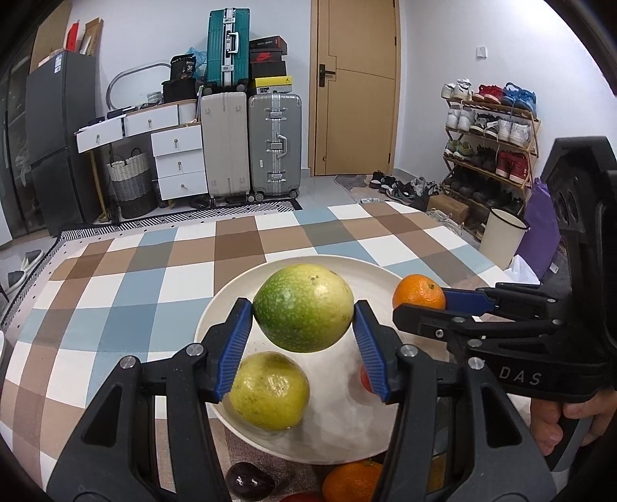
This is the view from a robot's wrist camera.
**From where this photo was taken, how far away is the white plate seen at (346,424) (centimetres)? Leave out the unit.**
12.4

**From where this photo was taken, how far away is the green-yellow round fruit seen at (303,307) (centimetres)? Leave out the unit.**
10.5

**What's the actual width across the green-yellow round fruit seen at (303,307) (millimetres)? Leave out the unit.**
47

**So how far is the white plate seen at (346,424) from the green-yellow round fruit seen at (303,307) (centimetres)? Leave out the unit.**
10.0

